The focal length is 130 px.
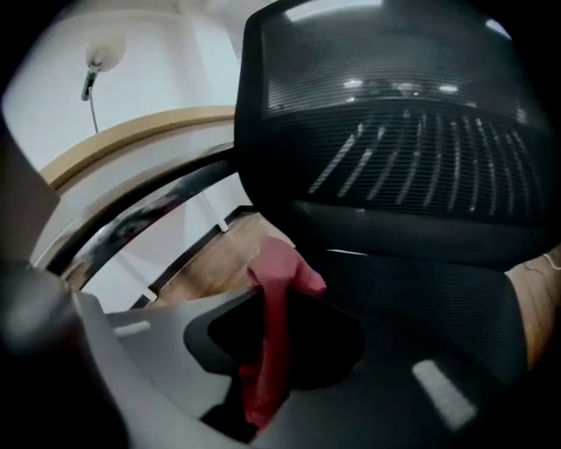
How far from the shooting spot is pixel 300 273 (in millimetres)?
111

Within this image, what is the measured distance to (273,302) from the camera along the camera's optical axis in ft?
0.31

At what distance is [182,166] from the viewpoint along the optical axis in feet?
0.35

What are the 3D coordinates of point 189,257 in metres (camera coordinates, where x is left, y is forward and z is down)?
(0.833, 1.080, 0.337)

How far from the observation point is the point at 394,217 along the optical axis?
4.85 inches

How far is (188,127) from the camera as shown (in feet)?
0.60

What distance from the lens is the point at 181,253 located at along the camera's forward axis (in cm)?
101.9

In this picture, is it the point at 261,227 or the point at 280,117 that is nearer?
the point at 280,117

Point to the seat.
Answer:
(421, 297)

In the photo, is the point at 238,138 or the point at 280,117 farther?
the point at 238,138

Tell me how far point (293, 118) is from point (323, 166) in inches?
2.30

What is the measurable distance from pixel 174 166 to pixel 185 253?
4.121ft

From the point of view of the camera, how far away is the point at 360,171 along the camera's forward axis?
11.3 centimetres

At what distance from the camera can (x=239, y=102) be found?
0.13m

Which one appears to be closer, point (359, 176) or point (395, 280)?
point (359, 176)

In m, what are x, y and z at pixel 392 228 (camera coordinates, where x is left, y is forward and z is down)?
(-0.138, 0.133, 0.009)

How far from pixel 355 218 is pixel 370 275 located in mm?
100

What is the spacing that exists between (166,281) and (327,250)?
4.398 ft
